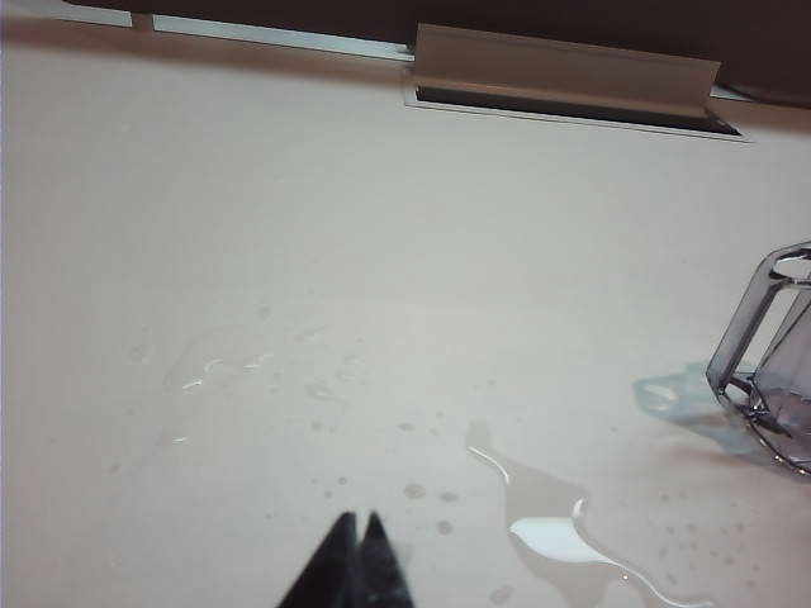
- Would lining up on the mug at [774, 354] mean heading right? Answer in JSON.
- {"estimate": true}
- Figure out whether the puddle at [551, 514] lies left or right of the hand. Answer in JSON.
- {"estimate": "right"}
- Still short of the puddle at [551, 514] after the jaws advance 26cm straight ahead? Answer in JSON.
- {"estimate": false}
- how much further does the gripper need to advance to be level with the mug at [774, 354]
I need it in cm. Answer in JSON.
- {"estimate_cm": 16.6}
